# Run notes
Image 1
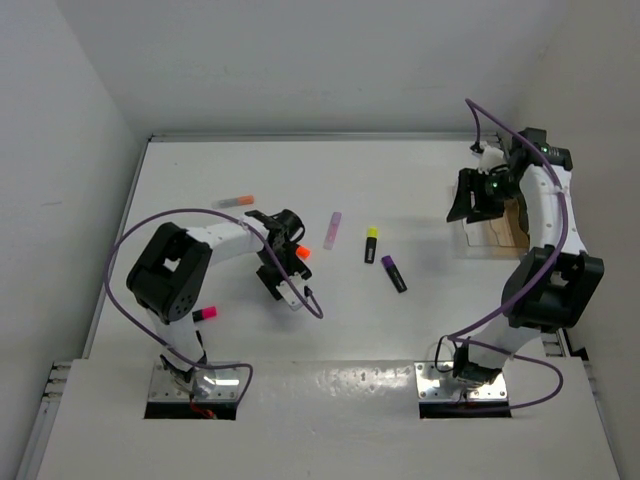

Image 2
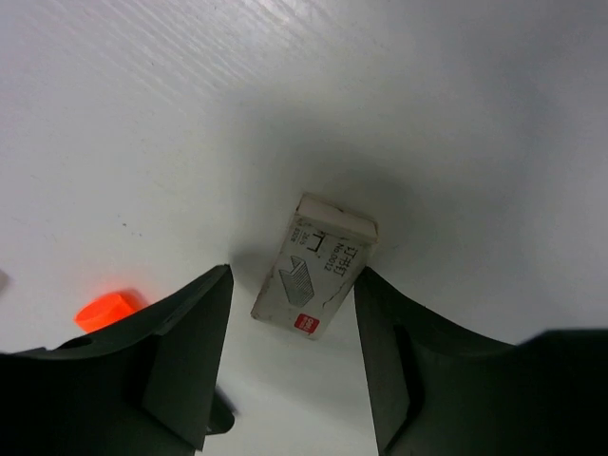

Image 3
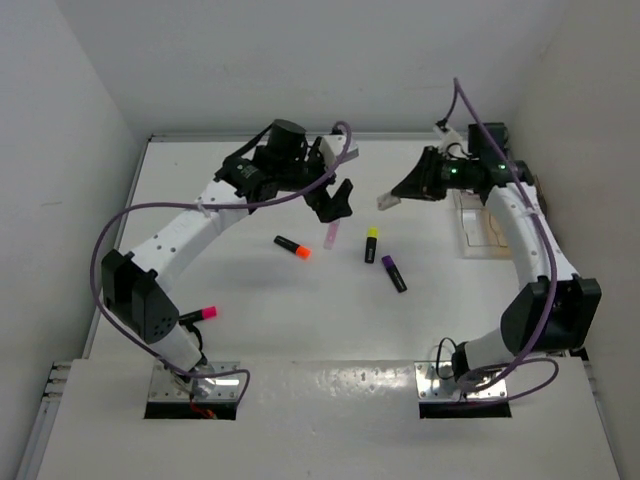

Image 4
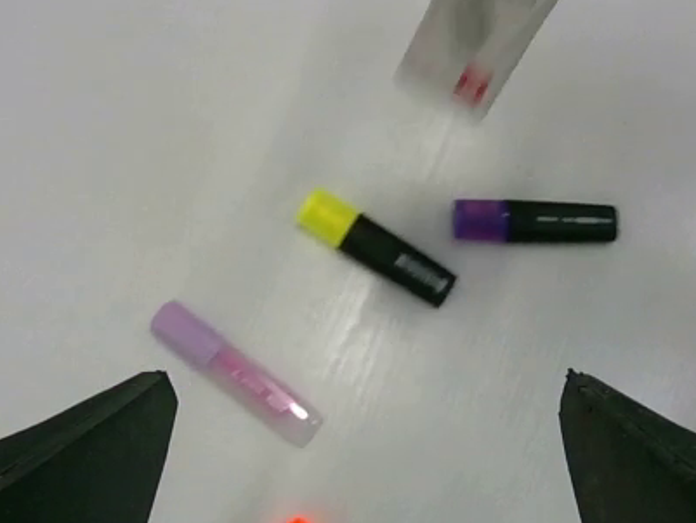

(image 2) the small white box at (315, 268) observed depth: 13.2 centimetres.
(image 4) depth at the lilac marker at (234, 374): 40.5 centimetres.
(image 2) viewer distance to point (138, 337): 7.7 centimetres.
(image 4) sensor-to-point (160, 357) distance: 41.7 centimetres.
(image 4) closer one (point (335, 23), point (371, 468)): Point (371, 468).
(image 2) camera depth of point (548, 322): 15.0 centimetres.
